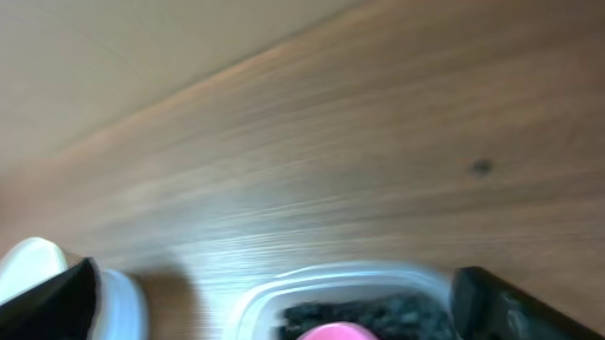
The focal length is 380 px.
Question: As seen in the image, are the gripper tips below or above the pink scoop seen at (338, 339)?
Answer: In the image, the gripper tips are above the pink scoop seen at (338, 339).

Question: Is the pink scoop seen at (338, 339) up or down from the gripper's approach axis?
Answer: Go down.

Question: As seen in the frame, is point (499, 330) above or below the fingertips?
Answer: Point (499, 330) appears below the fingertips in the frame.

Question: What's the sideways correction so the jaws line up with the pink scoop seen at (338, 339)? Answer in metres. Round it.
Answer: Estimate: 0.04 m right.

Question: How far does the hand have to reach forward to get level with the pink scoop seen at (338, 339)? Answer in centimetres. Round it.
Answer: Estimated 10 cm.

